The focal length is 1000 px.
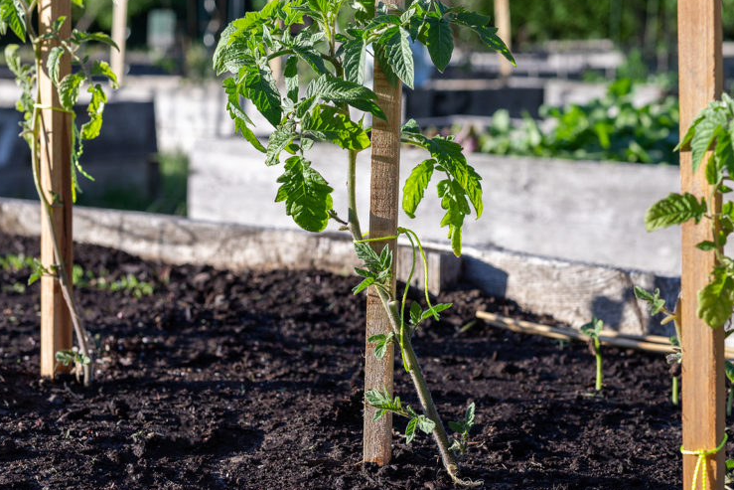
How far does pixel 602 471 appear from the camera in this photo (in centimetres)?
238

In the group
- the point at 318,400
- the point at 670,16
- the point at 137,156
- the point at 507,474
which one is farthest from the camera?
the point at 670,16

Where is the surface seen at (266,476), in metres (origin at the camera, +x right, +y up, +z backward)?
(-0.24, -0.55, -2.37)

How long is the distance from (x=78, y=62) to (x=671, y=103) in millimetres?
3912

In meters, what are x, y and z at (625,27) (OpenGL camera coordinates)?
(5.97, 5.03, -22.68)

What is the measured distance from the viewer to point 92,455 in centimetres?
251

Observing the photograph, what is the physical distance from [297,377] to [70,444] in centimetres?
72

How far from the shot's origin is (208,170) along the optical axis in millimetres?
5349

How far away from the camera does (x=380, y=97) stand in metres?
2.11

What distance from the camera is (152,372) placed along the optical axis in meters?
3.09

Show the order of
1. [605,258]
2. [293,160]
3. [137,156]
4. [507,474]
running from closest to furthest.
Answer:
1. [293,160]
2. [507,474]
3. [605,258]
4. [137,156]

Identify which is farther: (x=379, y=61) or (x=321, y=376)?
(x=321, y=376)

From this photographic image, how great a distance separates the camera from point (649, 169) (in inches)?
171

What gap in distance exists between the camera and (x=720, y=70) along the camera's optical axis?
5.25 ft

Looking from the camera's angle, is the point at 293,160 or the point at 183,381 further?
the point at 183,381

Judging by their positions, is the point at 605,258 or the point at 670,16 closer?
the point at 605,258

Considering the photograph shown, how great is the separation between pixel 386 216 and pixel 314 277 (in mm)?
1799

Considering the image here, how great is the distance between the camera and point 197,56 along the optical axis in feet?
40.5

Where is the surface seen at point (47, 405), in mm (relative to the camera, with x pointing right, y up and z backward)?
(-885, -443, -2812)

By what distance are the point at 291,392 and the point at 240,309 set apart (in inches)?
33.4

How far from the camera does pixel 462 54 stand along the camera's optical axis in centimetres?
1280

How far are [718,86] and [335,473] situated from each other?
1257 mm

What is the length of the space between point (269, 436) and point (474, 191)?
97 cm
